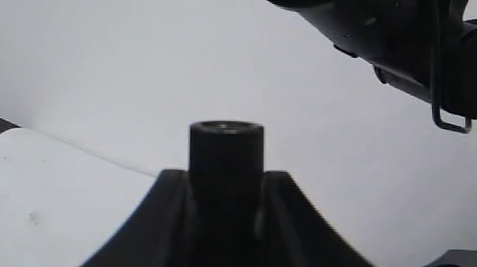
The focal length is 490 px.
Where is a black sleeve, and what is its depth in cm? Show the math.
Position in the image: (224, 195)
Opposite edges: (194, 201), (259, 203)
Apparent size = sqrt((259 - 194)^2 + (203 - 201)^2) = 65 px
True size: about 1.4 cm
Distance = focal length * true size / apparent size = 490 * 1.4 / 65 = 10.6 cm
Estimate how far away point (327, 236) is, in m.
0.086
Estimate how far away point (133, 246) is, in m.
0.082
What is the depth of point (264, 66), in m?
0.676
